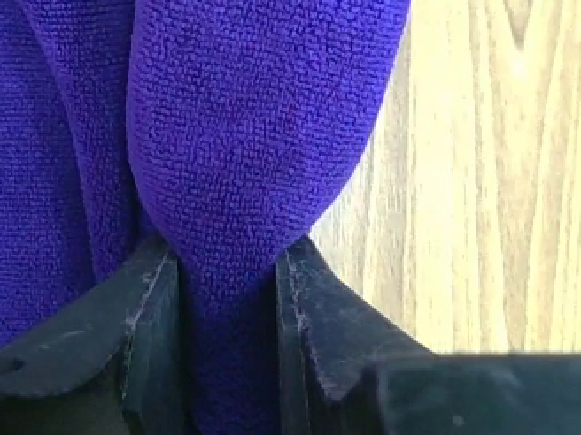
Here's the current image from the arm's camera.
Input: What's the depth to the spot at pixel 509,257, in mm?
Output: 209mm
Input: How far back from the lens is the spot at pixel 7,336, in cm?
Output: 14.8cm
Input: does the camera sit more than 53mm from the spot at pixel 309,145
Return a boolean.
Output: true
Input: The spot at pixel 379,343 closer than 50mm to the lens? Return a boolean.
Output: false
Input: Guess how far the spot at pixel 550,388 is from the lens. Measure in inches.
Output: 1.4in
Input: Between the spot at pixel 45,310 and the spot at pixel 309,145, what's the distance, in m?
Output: 0.073m
